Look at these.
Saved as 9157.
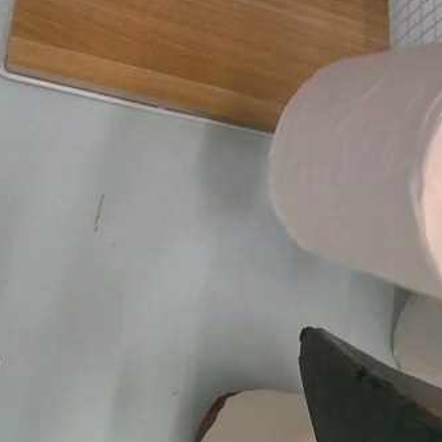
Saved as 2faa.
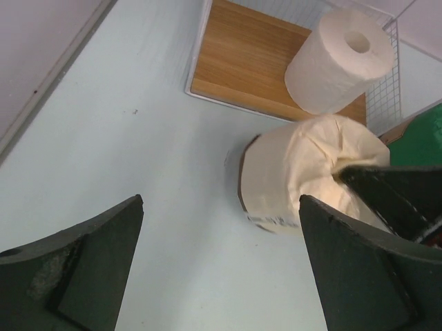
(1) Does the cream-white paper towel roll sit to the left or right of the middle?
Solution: right
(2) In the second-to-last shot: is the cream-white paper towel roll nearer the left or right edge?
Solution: right
